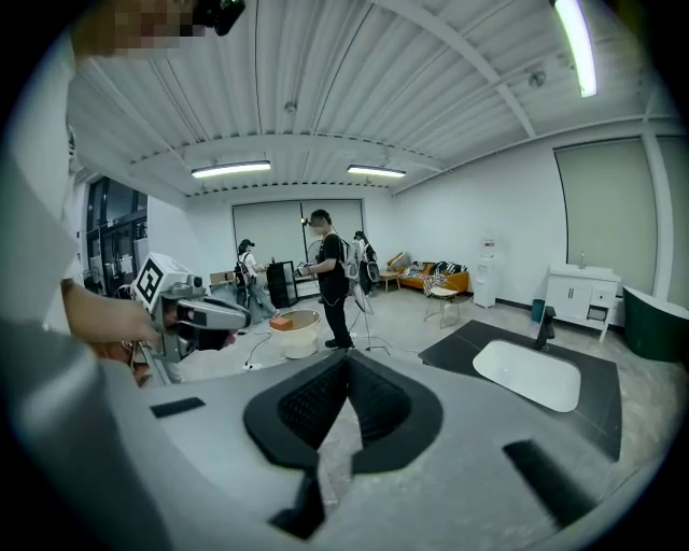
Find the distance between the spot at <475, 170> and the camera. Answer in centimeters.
Roughly 236.8 cm
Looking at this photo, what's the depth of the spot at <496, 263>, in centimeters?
Roughly 225.8 cm
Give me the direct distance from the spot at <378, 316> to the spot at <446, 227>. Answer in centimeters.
Roughly 257.0 cm
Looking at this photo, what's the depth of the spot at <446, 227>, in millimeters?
Roughly 3334 mm
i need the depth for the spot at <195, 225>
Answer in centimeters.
Roughly 317.6 cm
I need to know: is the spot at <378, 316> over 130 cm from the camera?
Yes
